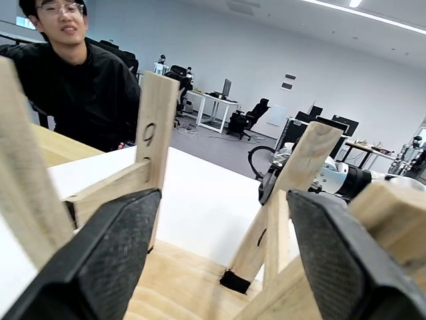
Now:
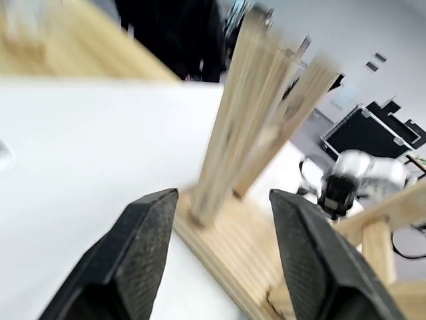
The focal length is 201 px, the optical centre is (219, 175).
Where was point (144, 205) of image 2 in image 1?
on the gripper
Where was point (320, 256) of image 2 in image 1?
on the gripper
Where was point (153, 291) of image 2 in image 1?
on the gripper
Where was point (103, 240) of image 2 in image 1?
on the gripper
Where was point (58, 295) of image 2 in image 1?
on the gripper
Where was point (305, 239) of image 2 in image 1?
on the gripper
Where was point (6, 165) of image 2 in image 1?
out of view
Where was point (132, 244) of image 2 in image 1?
on the gripper
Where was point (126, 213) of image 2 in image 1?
on the gripper
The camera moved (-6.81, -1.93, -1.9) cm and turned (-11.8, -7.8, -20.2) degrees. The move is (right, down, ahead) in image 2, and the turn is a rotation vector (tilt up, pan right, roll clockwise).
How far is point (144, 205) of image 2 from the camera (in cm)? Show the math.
Same point in image 1: it moves with the camera, so can't triangulate
Depth: about 7.4 cm
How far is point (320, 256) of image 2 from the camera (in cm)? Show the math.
Same point in image 1: it moves with the camera, so can't triangulate
Depth: about 5.6 cm
